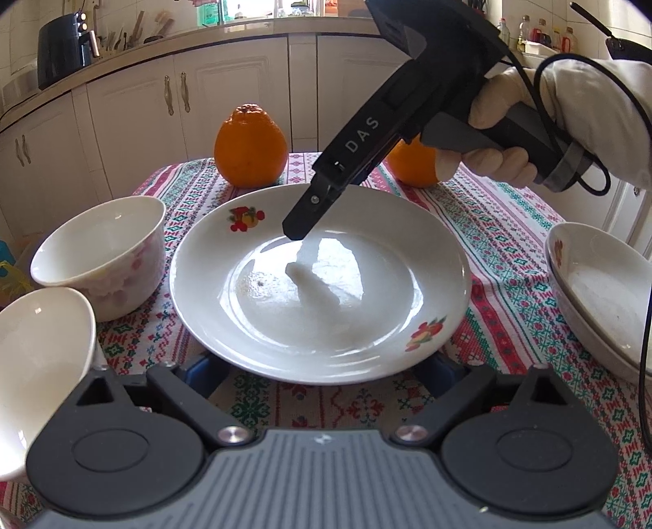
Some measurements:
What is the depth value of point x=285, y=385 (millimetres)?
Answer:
about 146 mm
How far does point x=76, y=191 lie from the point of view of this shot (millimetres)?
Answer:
about 941 mm
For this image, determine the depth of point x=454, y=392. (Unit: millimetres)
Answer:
about 76 mm
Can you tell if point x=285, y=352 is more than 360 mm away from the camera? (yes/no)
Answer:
no
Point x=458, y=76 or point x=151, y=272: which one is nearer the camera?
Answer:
point x=458, y=76
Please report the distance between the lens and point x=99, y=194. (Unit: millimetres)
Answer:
about 972 mm
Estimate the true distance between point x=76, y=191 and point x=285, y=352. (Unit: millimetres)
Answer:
about 1353 mm
